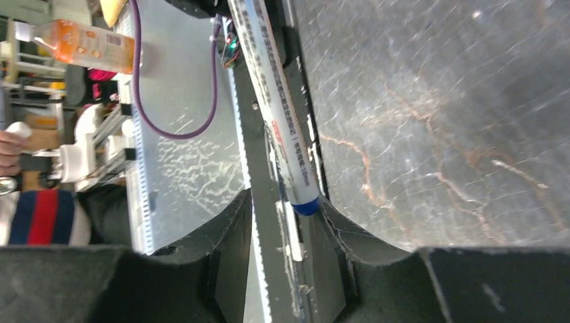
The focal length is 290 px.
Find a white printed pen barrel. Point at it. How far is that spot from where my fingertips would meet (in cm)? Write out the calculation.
Where the fingertips would meet: at (280, 195), depth ≈ 15.0 cm
White printed pen barrel: at (252, 23), depth ≈ 9.6 cm
Ahead = object depth - fingertip depth = 9.6 - 15.0 = -5.4 cm
Right of the fingertips ≈ -0.9 cm
Down from the fingertips ≈ -6.3 cm
Total distance = sqrt(ahead^2 + right^2 + down^2) = sqrt((-5.4)^2 + (-0.9)^2 + (-6.3)^2) = 8.3 cm
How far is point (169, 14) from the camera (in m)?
0.546
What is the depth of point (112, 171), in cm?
73.2
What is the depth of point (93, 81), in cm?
197.0
